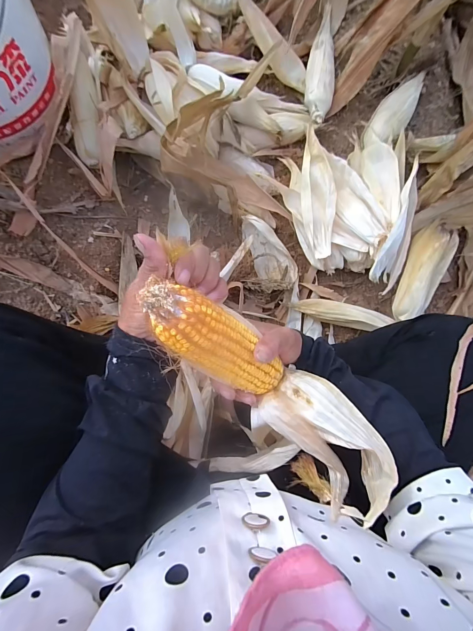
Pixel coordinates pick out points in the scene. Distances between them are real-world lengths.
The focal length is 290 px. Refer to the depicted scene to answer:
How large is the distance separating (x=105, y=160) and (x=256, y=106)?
11.99 inches

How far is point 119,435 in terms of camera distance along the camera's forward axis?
0.260 metres

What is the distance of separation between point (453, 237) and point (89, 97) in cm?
70.2

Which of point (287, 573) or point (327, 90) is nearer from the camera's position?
point (287, 573)

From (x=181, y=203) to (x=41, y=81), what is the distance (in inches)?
11.93

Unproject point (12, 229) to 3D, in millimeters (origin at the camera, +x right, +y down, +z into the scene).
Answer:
(-401, -155, 527)

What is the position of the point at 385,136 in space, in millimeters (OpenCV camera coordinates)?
(277, -333, 547)

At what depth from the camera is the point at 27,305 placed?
0.571 m

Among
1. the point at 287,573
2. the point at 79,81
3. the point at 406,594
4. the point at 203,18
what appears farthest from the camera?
the point at 203,18

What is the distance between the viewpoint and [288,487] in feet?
0.989

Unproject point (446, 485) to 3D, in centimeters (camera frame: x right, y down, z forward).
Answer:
(19.4, 15.7, 27.2)

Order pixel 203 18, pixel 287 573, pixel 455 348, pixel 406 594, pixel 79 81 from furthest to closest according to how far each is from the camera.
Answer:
pixel 203 18 > pixel 79 81 > pixel 455 348 > pixel 406 594 > pixel 287 573

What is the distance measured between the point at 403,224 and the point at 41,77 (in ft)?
2.163

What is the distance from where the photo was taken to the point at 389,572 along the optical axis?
0.190m

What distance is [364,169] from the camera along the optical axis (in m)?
0.524

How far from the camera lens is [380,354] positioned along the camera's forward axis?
1.276 feet

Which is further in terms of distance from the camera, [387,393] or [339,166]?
[339,166]

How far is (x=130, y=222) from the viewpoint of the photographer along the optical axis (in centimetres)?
63.4

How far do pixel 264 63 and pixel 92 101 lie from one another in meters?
0.327

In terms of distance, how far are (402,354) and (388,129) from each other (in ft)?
1.463

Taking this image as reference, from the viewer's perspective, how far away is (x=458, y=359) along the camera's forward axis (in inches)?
12.89

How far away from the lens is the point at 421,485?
0.278m
